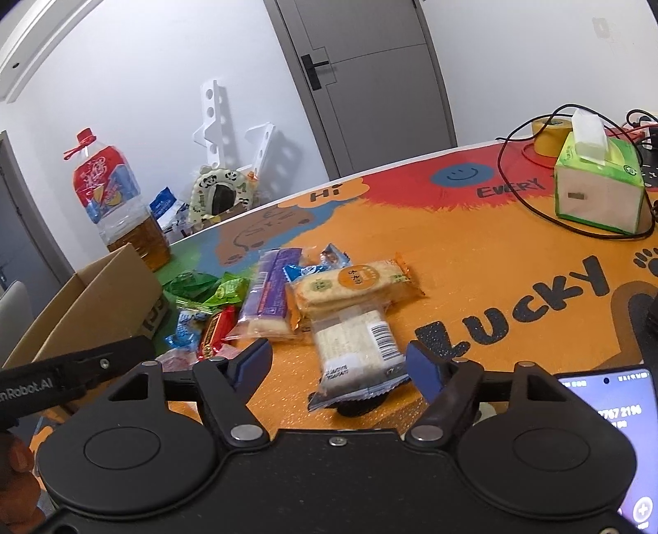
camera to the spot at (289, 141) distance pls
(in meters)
1.734 meters.

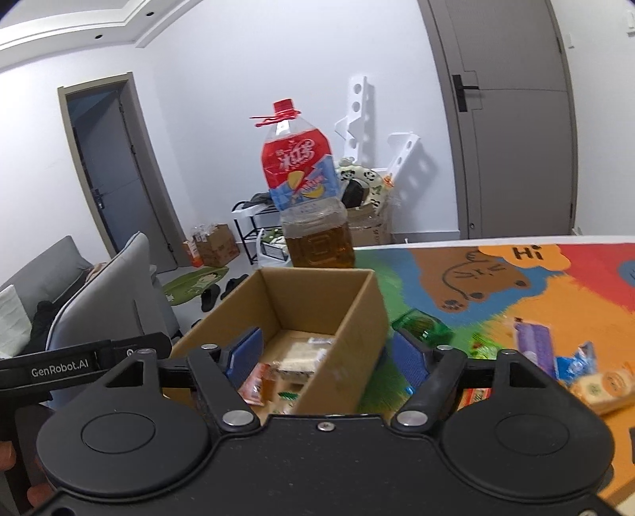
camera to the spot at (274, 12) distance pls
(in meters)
1.443 meters.

